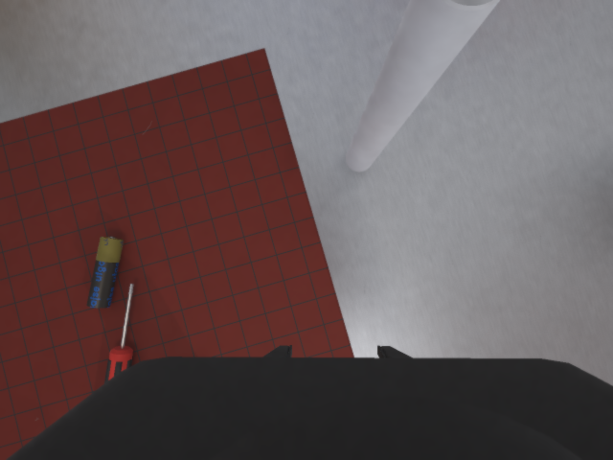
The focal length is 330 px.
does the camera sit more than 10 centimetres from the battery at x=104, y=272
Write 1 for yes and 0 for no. 1
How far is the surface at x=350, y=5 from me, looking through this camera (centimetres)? 113.0 centimetres.
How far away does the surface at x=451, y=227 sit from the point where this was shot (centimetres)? 109.3 centimetres.
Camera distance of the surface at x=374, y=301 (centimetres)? 108.4 centimetres.
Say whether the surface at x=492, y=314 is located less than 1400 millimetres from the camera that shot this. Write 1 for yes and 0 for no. 1
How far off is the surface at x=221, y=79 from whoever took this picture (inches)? 14.2 inches.
